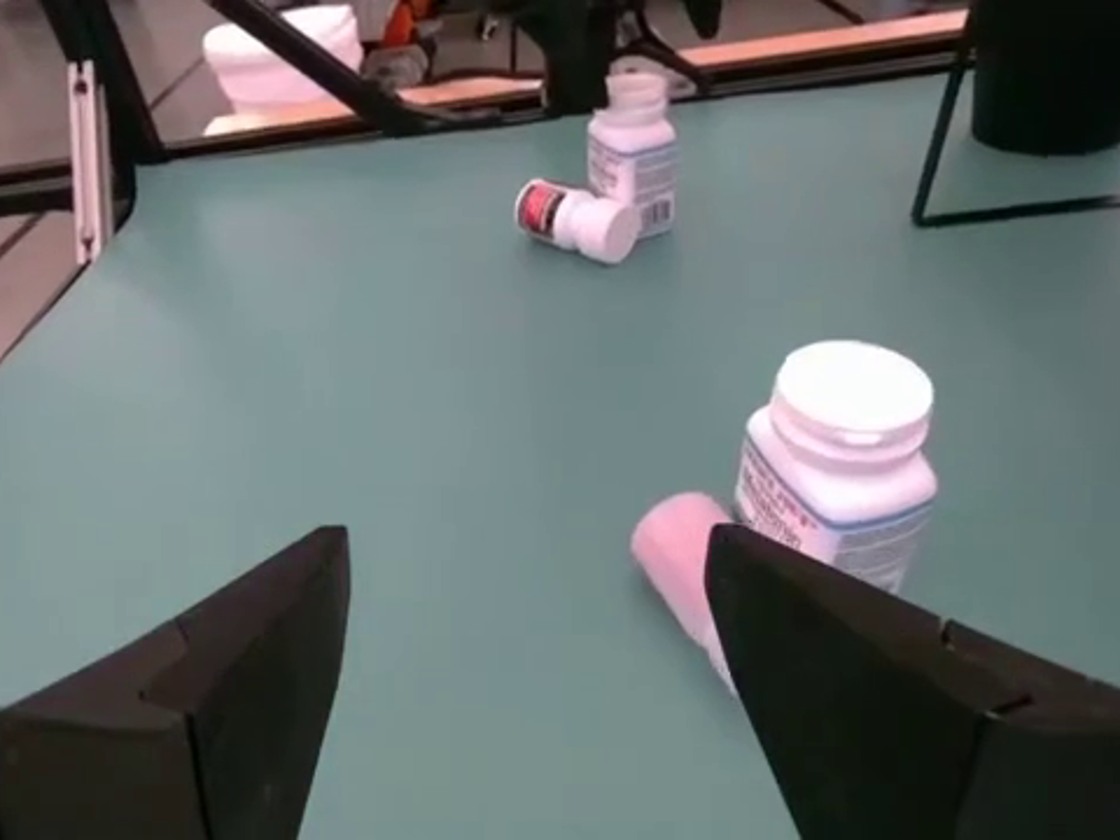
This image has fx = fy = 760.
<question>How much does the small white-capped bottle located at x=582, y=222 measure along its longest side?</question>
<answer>Lengthwise, the small white-capped bottle located at x=582, y=222 comes in at around 7.2 cm.</answer>
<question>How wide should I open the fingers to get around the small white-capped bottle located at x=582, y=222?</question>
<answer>For the small white-capped bottle located at x=582, y=222, the width is 3.3 cm.</answer>
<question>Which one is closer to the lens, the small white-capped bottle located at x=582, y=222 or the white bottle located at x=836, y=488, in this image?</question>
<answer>Between the small white-capped bottle located at x=582, y=222 and the white bottle located at x=836, y=488, the lens is nearest to the white bottle.</answer>
